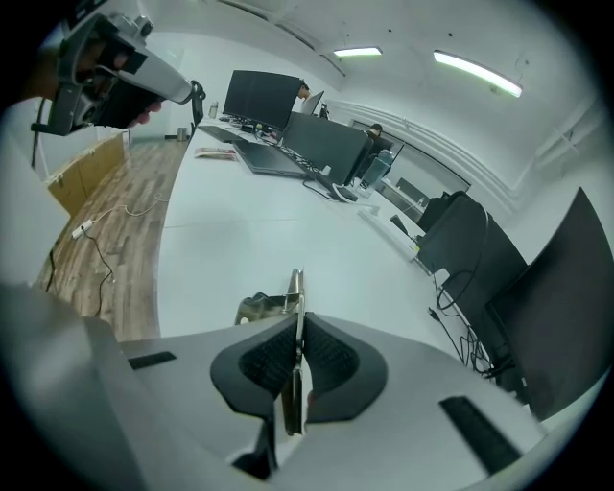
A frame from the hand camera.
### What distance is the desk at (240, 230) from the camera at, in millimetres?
roughly 224 mm

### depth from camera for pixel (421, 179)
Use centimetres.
roughly 249.7 cm

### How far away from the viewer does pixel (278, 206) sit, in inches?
roughly 12.5 in

